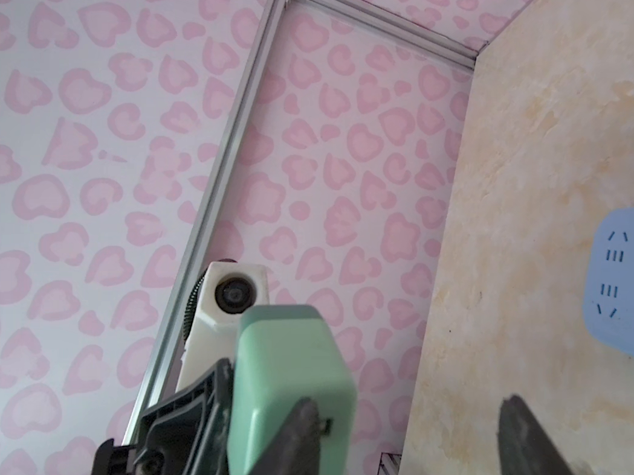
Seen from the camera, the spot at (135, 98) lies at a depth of 74 centimeters.
